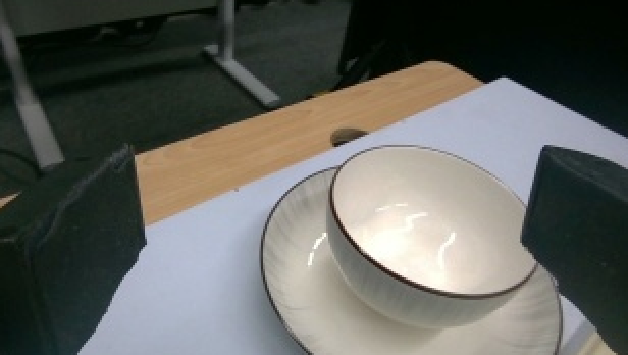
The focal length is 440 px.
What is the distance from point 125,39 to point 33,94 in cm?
61.4

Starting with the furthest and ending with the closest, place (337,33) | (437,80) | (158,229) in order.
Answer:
(337,33) > (437,80) > (158,229)

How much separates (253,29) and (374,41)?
941 mm

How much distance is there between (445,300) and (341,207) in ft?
0.299

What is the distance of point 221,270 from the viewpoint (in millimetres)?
283

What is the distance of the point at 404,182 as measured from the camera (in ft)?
0.962

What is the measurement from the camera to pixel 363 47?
4.713ft

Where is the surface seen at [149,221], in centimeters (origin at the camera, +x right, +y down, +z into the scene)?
(-12.4, 3.3, 33.1)

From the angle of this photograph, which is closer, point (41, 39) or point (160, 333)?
point (160, 333)

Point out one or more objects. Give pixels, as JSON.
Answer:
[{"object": "bowl", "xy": [425, 237]}]

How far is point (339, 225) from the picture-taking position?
22.4 cm

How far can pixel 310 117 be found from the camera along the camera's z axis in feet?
1.548

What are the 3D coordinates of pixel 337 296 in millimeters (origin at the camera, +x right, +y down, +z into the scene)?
(14, 74, 275)

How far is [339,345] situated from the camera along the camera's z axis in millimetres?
245

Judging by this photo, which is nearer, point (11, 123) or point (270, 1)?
point (11, 123)

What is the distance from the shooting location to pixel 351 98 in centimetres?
51.1

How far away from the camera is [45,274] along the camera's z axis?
0.200 feet

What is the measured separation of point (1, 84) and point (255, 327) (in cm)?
178.3
